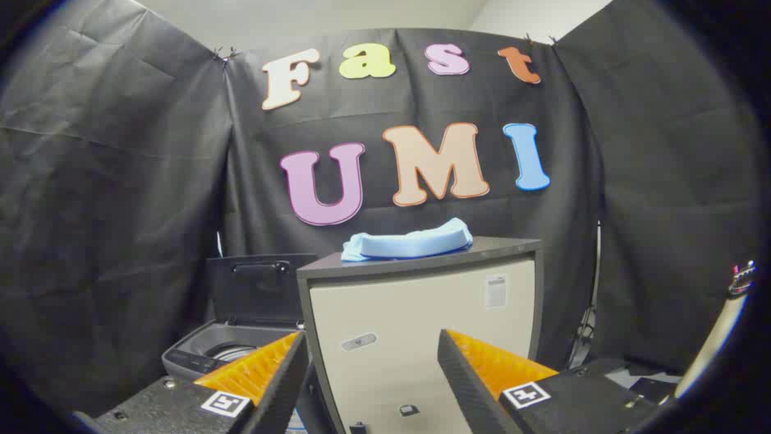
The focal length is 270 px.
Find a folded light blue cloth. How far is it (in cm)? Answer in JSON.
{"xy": [409, 241], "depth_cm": 37.6}
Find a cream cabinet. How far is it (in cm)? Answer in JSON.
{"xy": [421, 362], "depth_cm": 36.3}
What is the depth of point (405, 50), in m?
0.865
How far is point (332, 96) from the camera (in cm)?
86.2
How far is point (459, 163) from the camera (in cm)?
83.3
